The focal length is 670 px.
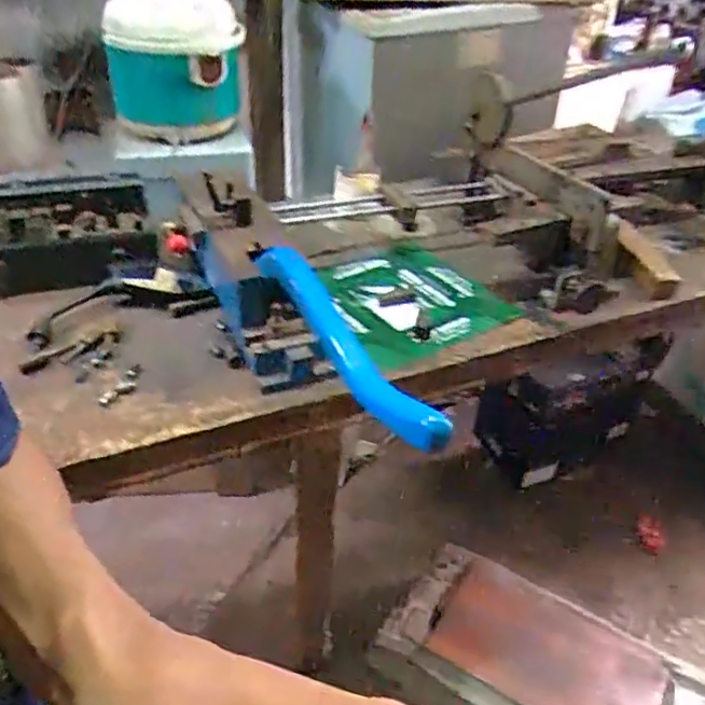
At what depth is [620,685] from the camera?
4.108 feet

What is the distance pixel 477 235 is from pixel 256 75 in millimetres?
1200

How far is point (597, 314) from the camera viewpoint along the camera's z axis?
1041 mm

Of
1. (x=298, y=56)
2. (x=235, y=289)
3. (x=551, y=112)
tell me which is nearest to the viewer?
(x=235, y=289)

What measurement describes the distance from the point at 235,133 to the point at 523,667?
1242mm

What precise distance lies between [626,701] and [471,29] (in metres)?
1.314

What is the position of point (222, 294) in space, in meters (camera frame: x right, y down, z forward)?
(-0.199, -0.088, 1.027)

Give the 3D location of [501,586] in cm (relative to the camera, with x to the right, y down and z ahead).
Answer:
(31.3, 49.1, 140.4)

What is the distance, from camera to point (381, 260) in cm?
116.2

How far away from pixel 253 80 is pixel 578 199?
53.53 inches

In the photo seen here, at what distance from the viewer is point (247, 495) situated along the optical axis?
0.885m

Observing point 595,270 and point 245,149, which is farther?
point 245,149

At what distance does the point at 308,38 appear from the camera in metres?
1.578

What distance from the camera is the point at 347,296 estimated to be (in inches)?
42.67

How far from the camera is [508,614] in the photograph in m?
1.356

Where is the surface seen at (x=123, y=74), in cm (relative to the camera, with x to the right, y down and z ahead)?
(-50.9, -61.7, 149.0)

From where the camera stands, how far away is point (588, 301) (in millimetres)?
1084

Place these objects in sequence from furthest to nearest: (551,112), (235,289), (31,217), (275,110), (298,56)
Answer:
(275,110) > (298,56) > (551,112) > (31,217) > (235,289)

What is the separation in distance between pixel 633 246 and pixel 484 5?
2.230 feet

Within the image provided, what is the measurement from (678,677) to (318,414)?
93.3 cm

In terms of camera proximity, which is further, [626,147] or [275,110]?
[275,110]

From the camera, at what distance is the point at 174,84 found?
1.431 m

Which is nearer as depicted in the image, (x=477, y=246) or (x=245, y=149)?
(x=477, y=246)
